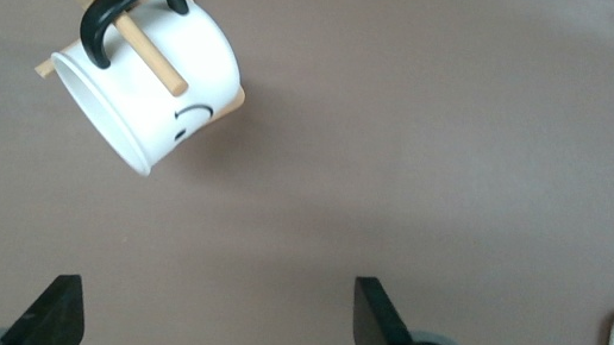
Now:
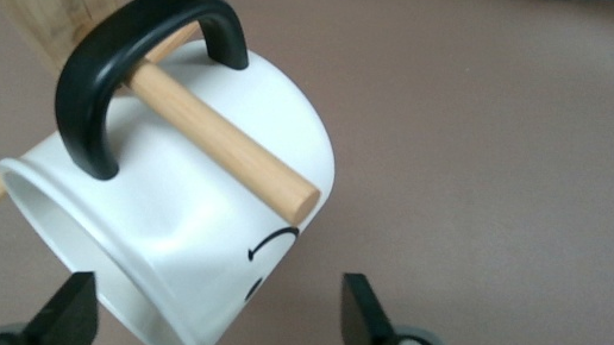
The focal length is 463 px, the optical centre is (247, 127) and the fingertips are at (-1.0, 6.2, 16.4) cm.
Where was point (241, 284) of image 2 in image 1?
[173, 128]
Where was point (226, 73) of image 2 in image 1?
[173, 16]
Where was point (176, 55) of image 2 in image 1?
[150, 1]
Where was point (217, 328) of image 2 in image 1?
[158, 150]
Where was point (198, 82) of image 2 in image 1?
[152, 22]
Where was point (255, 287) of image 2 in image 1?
[182, 133]
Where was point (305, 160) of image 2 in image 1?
[211, 69]
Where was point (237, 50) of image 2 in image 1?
[180, 4]
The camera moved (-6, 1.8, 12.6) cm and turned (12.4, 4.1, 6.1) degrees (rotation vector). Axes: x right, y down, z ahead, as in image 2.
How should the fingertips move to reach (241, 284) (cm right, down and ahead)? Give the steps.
In image 1: (173, 128)
Lens distortion: small
With the camera's turn undone = (173, 128) rotated by (-12.4, -4.1, -6.1) degrees = (142, 241)
Shift in x = 142 - 241 = -99 px
Pixels from centre = 142 - 247 = -105 px
Depth = (focal length · move right - pixels from centre · move ahead) / shift = (463 · (-6) - (-105) · 12.6) / (-99) = (-2778 - (-1323)) / (-99) = -1455 / (-99) = 14.7 cm
Right of the camera = (x - centre x) · depth / focal length = (241 - 247) · 14.7 / 463 = -0.2 cm
Down from the camera = (y - centre y) · depth / focal length = (284 - 127) · 14.7 / 463 = 5.0 cm
From the fingertips = (right, down, depth) - fingertips = (-0.2, 5.0, 14.7) - (-1.0, 6.2, 16.4) = (0.8, -1.2, -1.7) cm
Is that point where the fingertips would close? maybe
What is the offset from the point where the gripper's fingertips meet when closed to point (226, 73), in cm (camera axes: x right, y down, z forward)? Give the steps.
In image 1: (173, 16)
Lens distortion: small
With the camera's turn undone = (173, 16) rotated by (-12.4, -4.1, -6.1) degrees = (135, 127)
Shift in x = 135 - 226 = -91 px
Pixels from centre = 135 - 247 = -112 px
Depth = (focal length · move right - pixels from centre · move ahead) / shift = (463 · (-6) - (-112) · 12.6) / (-91) = (-2778 - (-1411.2)) / (-91) = -1366.8 / (-91) = 15.0 cm
Right of the camera = (x - centre x) · depth / focal length = (226 - 247) · 15.0 / 463 = -0.7 cm
Down from the camera = (y - centre y) · depth / focal length = (73 - 127) · 15.0 / 463 = -1.7 cm
From the fingertips = (right, down, depth) - fingertips = (-0.7, -1.7, 15.0) - (-1.0, 6.2, 16.4) = (0.3, -7.9, -1.4) cm
Is that point where the fingertips would close? no
